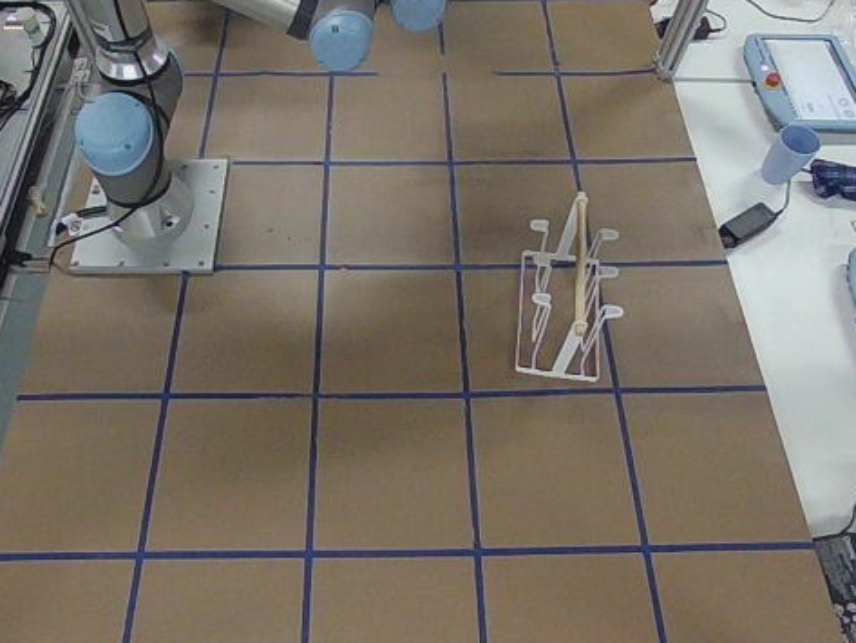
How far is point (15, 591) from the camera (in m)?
0.923
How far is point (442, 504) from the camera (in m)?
0.978
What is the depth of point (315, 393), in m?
1.059
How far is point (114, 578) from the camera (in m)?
0.929
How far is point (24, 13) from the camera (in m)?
2.432
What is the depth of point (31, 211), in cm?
224.2
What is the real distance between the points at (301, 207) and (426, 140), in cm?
28.9
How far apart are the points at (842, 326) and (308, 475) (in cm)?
97.8
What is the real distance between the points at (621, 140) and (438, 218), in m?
0.413
